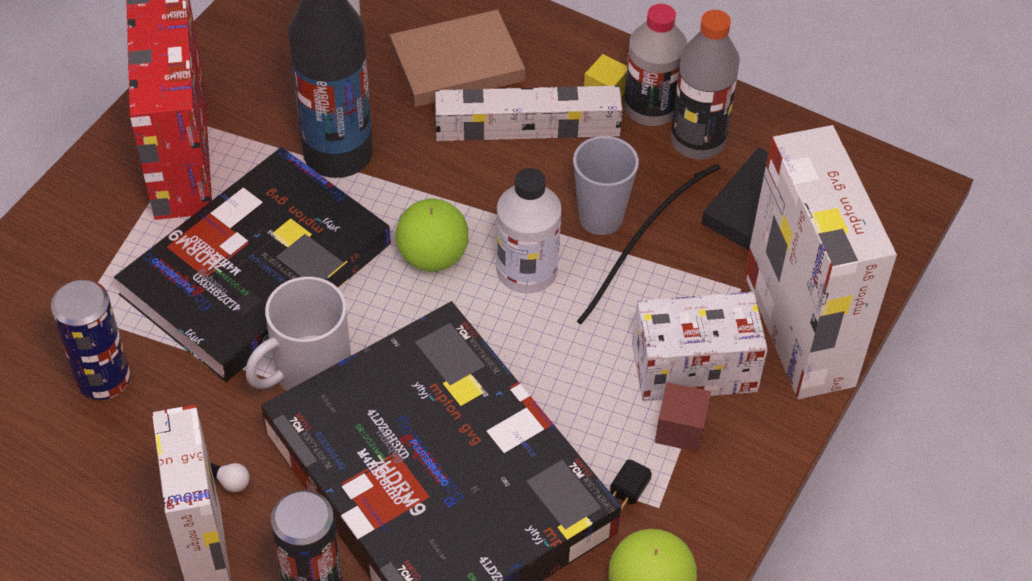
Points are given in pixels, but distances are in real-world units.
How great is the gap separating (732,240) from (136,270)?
614mm

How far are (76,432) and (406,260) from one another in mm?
367

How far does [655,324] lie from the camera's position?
5.602 feet

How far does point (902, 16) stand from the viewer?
2948 millimetres

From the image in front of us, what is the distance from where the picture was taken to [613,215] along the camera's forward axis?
6.038 ft

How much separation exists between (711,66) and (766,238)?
0.201 meters

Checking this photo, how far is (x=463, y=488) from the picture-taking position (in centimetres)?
162.3

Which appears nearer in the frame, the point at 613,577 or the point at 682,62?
the point at 613,577

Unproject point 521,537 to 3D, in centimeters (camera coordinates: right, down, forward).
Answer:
(0.5, 22.2, 159.4)

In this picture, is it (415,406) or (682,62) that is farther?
(682,62)

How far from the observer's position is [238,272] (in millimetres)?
1793

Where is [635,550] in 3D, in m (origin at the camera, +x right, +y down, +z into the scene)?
(0.106, 0.230, 1.571)

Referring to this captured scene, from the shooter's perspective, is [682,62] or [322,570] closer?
[322,570]

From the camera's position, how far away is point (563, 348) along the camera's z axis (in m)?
1.782

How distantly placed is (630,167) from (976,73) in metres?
1.238

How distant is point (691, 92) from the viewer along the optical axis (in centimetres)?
185.7

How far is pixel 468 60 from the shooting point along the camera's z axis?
6.512ft

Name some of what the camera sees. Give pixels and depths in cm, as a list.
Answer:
- mug (301, 319): 175.7 cm
- can (91, 339): 165.1 cm
